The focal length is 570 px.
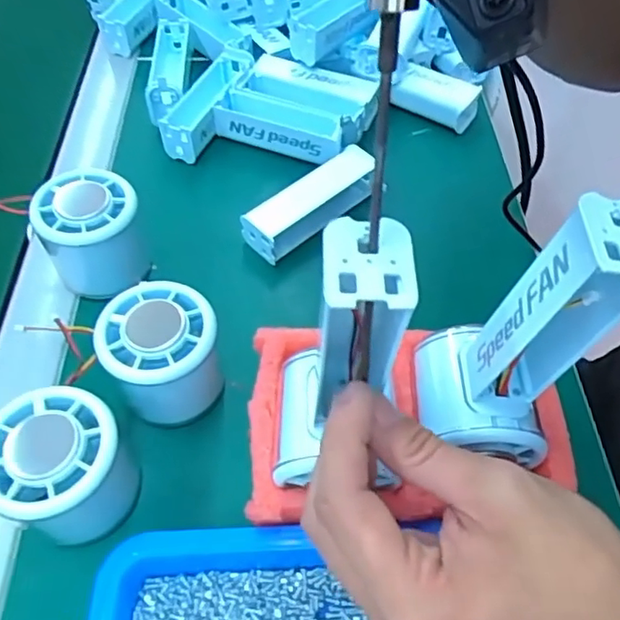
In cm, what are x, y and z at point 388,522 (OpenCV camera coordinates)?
(2.3, 6.2, 16.6)

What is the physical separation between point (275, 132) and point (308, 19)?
96 mm

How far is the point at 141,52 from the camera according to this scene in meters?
0.51

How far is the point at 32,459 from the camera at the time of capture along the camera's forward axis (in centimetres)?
23.3

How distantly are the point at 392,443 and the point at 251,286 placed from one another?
21.0 centimetres

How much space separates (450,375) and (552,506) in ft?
0.30

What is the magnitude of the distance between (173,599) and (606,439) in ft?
0.89

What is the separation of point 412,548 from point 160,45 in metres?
0.47

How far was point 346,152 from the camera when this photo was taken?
1.309ft

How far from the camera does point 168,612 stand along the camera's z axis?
0.807ft

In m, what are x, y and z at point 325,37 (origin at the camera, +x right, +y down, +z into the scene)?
(0.012, -0.207, 0.435)

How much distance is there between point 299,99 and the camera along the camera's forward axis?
1.402 ft

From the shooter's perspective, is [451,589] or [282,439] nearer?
[451,589]

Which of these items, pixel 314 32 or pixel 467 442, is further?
pixel 314 32

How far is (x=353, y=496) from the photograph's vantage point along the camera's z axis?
168 mm

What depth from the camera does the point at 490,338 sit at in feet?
0.77

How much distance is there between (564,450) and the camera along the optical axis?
0.26 meters

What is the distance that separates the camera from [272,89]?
1.418 ft

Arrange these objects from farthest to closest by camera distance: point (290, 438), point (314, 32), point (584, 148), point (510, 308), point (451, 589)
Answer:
point (584, 148) > point (314, 32) > point (290, 438) > point (510, 308) > point (451, 589)

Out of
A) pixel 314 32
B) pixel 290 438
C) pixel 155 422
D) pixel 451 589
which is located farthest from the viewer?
pixel 314 32

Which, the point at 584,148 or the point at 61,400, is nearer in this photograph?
the point at 61,400

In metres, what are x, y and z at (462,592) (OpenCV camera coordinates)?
(0.042, 0.079, 0.160)

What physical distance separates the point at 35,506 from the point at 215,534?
0.245 feet
